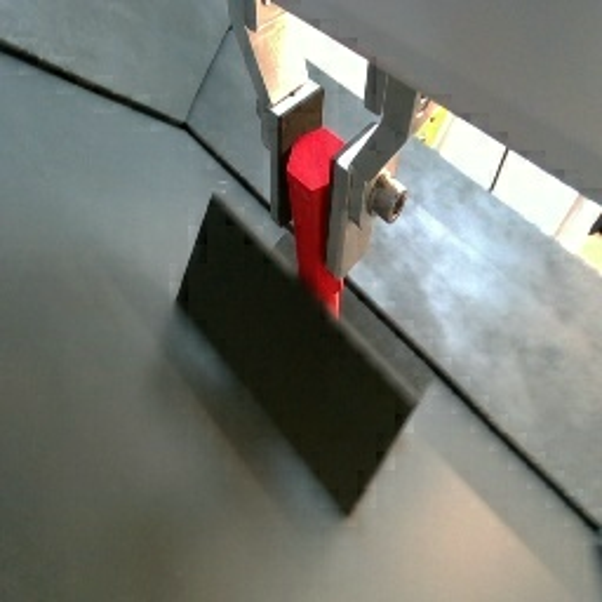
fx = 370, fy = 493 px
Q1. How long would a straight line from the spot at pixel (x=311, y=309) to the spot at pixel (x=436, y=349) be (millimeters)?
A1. About 248 mm, straight-line.

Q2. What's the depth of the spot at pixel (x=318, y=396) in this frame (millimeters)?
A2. 157 mm from the camera.

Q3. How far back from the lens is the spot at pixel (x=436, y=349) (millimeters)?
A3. The depth is 363 mm.

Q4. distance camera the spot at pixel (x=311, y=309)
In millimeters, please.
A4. Maybe 157 mm.

